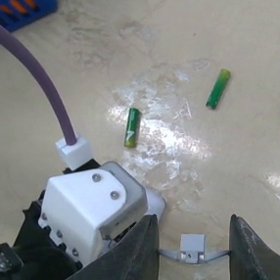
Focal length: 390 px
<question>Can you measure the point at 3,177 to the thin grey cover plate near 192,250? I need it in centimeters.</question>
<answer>I'd say 39.6 centimeters.</answer>
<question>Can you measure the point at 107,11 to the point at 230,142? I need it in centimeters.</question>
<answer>I'd say 22.7 centimeters.</answer>
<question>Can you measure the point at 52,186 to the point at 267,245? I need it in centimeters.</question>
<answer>I'd say 18.8 centimeters.</answer>
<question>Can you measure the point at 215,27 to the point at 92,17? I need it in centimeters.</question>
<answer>I'd say 15.6 centimeters.</answer>
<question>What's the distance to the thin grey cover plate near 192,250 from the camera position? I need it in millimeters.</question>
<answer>It's 129 millimeters away.</answer>
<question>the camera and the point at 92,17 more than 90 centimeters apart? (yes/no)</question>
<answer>no</answer>
